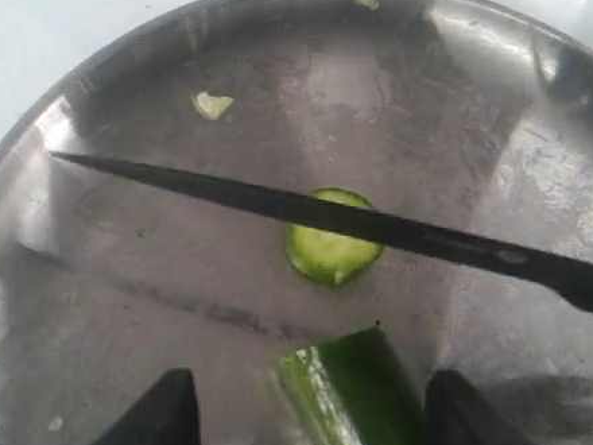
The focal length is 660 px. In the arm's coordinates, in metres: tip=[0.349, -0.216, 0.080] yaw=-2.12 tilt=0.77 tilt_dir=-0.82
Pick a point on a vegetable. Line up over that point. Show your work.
Vegetable: pixel (361, 413)
Where the gripper would land: (256, 443)
Offset right in the picture ~ 0.019 m
Offset up in the picture ~ 0.005 m
Picture right, in the arm's axes = (cos(yaw), sin(yaw)) = (cos(-2.12), sin(-2.12)) = (-0.522, -0.853)
Picture up, in the arm's axes = (-sin(yaw), cos(yaw)) = (0.853, -0.522)
Move = offset right * picture right + offset up * picture up = 0.019 * (-0.522, -0.853) + 0.005 * (0.853, -0.522) = (-0.006, -0.019) m
Target = tip + move = (0.349, -0.216) + (-0.006, -0.019) = (0.343, -0.235) m
Distance to move = sqrt((-0.006)**2 + (-0.019)**2) = 0.01992 m
Lined up before moving (within 0.02 m)? 0.01992 < 0.02, so yes
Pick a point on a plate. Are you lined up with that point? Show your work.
Plate: pixel (11, 298)
Where the gripper would land: (256, 443)
Offset right in the picture ~ -0.063 m
Offset up in the picture ~ 0.034 m
Picture right, in the arm's axes = (cos(yaw), sin(yaw)) = (cos(-2.12), sin(-2.12)) = (-0.522, -0.853)
Picture up, in the arm's axes = (-sin(yaw), cos(yaw)) = (0.853, -0.522)
Move = offset right * picture right + offset up * picture up = -0.063 * (-0.522, -0.853) + 0.034 * (0.853, -0.522) = (0.062, 0.036) m
Target = tip + move = (0.349, -0.216) + (0.062, 0.036) = (0.411, -0.180) m
Distance to move = sqrt(0.062**2 + 0.036**2) = 0.072 m
Lined up (within 0.02 m)? 0.072 >= 0.02, so no
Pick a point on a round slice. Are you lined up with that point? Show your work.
Round slice: pixel (332, 239)
Where the gripper would land: (256, 443)
Offset right in the picture ~ 0.017 m
Offset up in the picture ~ 0.054 m
Picture right, in the arm's axes = (cos(yaw), sin(yaw)) = (cos(-2.12), sin(-2.12)) = (-0.522, -0.853)
Picture up, in the arm's axes = (-sin(yaw), cos(yaw)) = (0.853, -0.522)
Move = offset right * picture right + offset up * picture up = 0.017 * (-0.522, -0.853) + 0.054 * (0.853, -0.522) = (0.037, -0.043) m
Target = tip + move = (0.349, -0.216) + (0.037, -0.043) = (0.386, -0.259) m
Distance to move = sqrt(0.037**2 + (-0.043)**2) = 0.057 m
Lined up (within 0.02 m)? 0.057 >= 0.02, so no
